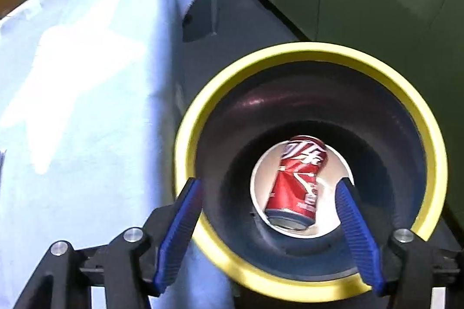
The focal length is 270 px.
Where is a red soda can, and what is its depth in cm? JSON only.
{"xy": [291, 205], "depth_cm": 28.2}
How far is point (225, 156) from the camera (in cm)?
29.6
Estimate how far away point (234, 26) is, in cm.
123.3
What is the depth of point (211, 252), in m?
0.169
